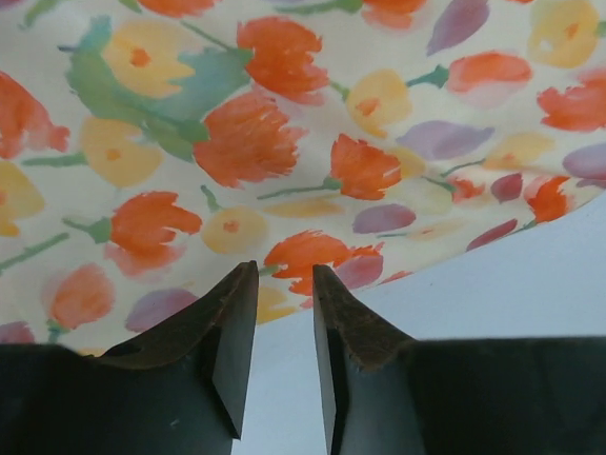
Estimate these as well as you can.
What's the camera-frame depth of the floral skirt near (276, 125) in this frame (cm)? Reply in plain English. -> The floral skirt near (276, 125) is at a depth of 16.9 centimetres.
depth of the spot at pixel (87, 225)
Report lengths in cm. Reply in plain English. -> The distance from the camera to the spot at pixel (87, 225) is 17.3 centimetres.
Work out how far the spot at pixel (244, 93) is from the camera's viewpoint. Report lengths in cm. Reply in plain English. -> Along the camera's viewing axis, the spot at pixel (244, 93) is 16.2 centimetres out.
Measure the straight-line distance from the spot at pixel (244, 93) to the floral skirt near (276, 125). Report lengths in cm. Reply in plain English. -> The distance from the spot at pixel (244, 93) to the floral skirt near (276, 125) is 1.8 centimetres.
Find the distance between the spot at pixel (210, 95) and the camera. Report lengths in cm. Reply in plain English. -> The camera's distance to the spot at pixel (210, 95) comes out to 16.0 centimetres.
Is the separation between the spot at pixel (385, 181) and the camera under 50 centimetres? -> yes
